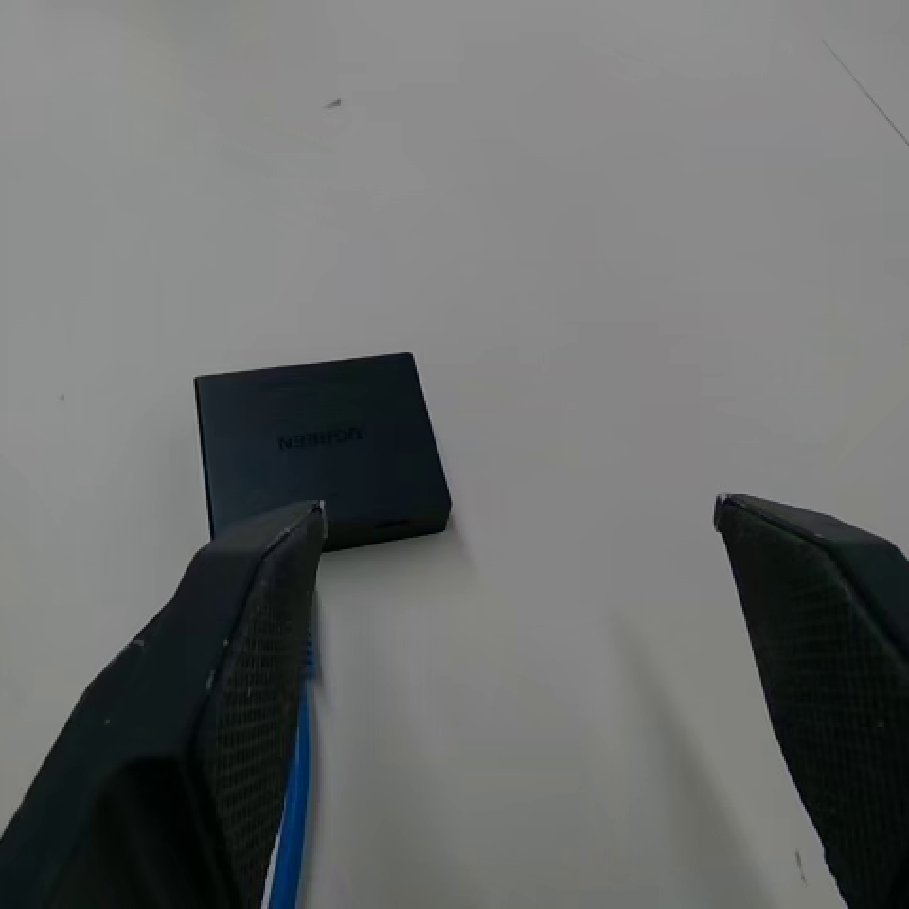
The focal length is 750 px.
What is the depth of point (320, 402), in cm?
17.7
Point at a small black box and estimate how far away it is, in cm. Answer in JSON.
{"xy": [338, 434], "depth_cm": 17.3}
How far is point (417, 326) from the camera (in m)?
0.224
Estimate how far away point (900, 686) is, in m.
0.063
